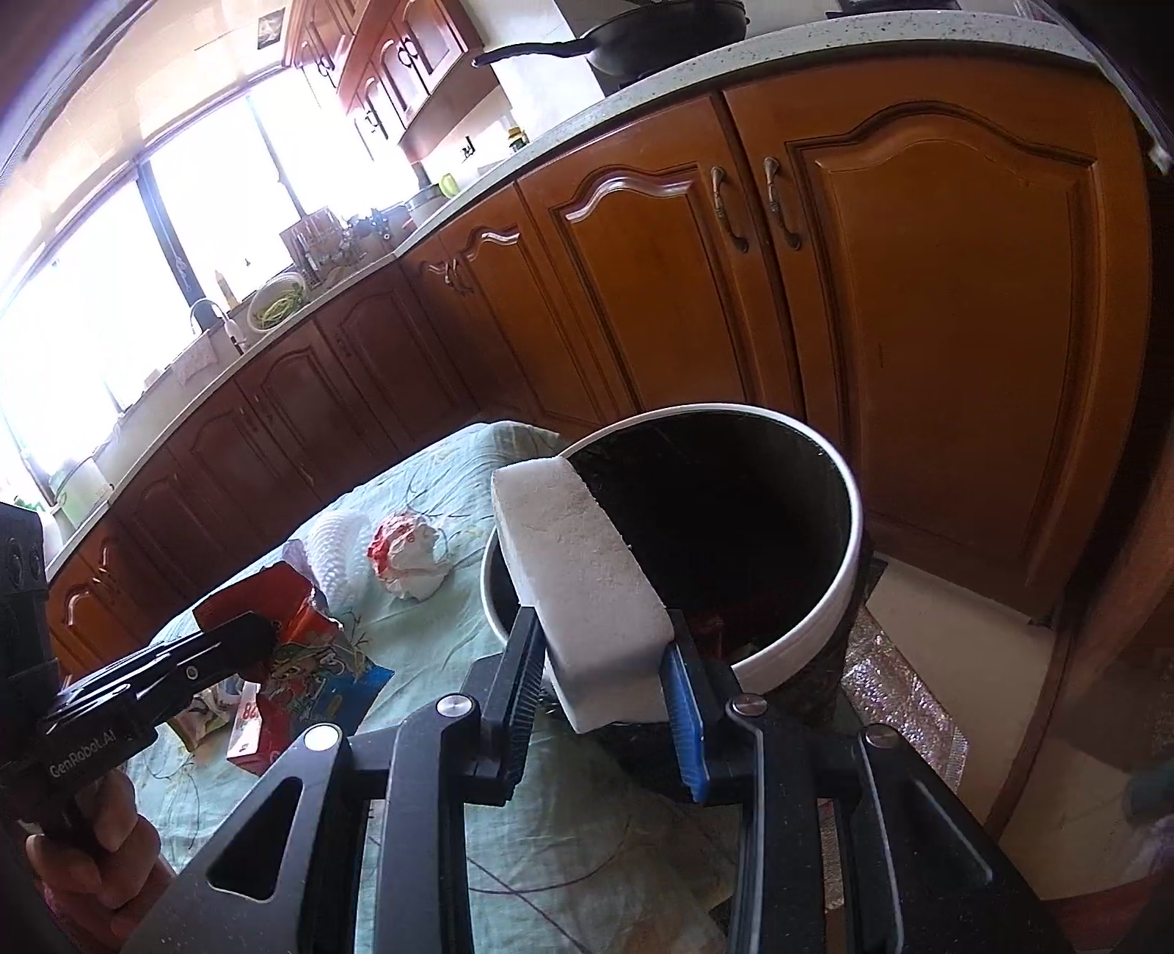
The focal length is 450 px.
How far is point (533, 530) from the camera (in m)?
0.128
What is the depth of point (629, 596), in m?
0.113
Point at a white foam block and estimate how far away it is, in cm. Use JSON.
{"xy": [580, 558], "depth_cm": 12.2}
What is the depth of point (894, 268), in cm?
34.5
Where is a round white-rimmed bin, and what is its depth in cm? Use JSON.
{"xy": [844, 580], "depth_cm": 15.7}
